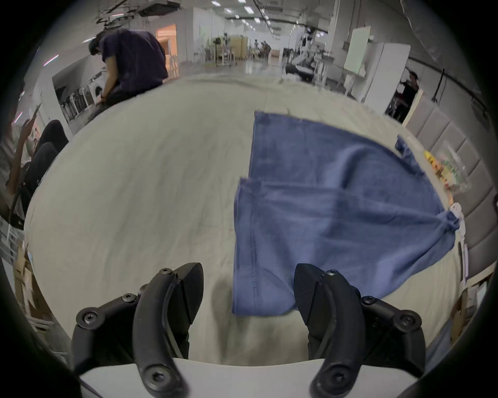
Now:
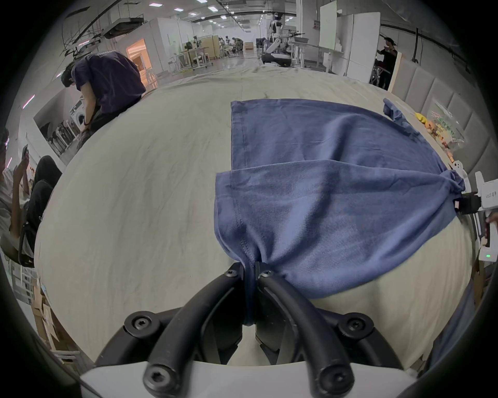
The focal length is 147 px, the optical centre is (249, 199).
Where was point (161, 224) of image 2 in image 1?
[171, 220]
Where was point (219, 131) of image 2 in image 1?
[241, 139]
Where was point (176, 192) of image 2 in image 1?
[190, 191]
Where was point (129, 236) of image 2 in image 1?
[134, 226]
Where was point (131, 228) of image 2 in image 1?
[137, 218]
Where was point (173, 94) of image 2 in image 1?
[196, 88]
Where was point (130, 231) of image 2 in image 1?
[135, 221]
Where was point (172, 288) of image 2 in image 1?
hidden
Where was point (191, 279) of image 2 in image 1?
hidden
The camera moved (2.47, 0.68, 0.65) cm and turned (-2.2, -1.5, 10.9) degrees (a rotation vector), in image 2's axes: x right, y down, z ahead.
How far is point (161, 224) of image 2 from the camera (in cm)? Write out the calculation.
Same point in image 1: (171, 220)
Lens distortion: too large to triangulate
Estimated depth ≈ 16.8 cm
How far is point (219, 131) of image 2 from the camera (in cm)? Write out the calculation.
Same point in image 1: (241, 139)
Lens distortion: too large to triangulate
Estimated depth ≈ 25.7 cm
